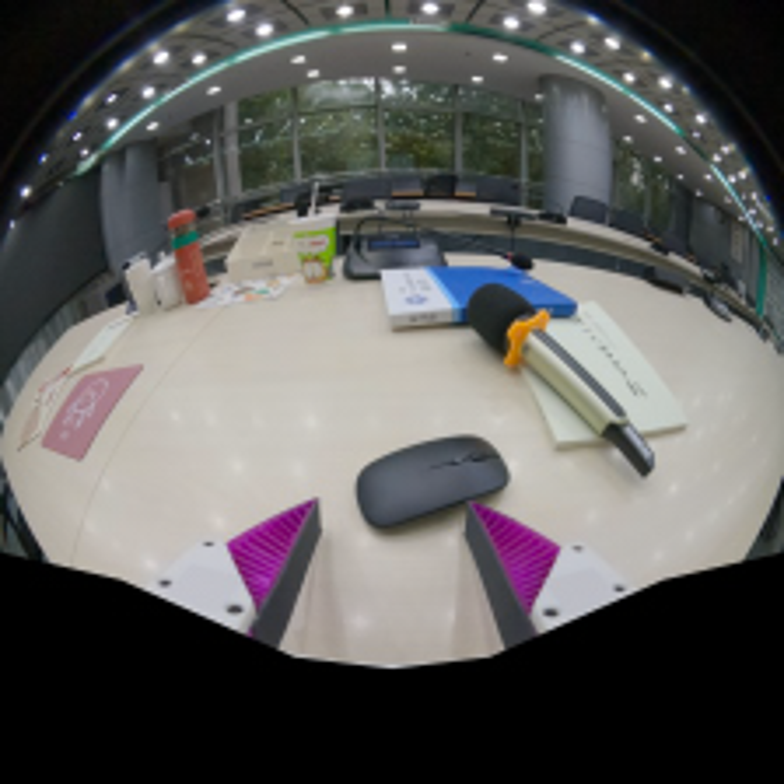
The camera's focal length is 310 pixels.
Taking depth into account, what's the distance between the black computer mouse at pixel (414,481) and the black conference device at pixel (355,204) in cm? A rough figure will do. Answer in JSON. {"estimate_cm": 176}
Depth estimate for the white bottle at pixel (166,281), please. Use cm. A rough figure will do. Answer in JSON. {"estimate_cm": 52}
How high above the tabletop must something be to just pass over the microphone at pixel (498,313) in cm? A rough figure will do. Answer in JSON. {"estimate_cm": 7}
